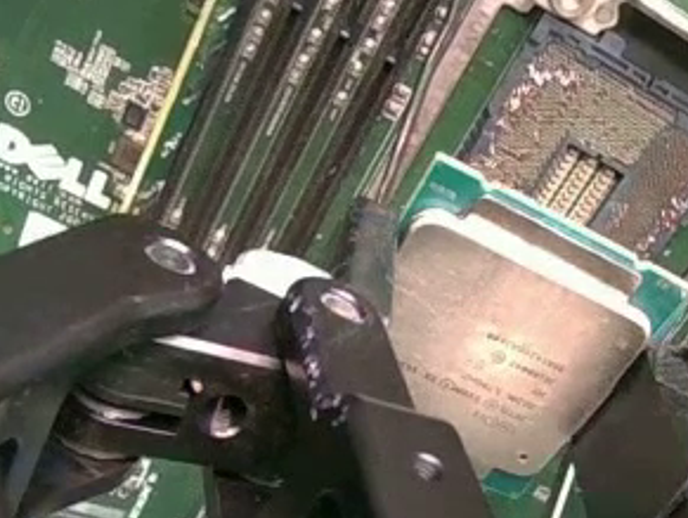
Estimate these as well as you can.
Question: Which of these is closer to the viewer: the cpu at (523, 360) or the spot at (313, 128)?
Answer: cpu at (523, 360)

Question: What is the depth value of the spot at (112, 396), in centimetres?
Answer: 10.3

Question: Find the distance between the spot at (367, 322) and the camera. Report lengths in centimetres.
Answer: 11.1

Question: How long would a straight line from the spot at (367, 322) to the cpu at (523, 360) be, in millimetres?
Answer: 44

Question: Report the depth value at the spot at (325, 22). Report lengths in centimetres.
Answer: 19.0

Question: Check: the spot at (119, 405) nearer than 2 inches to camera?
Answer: No.

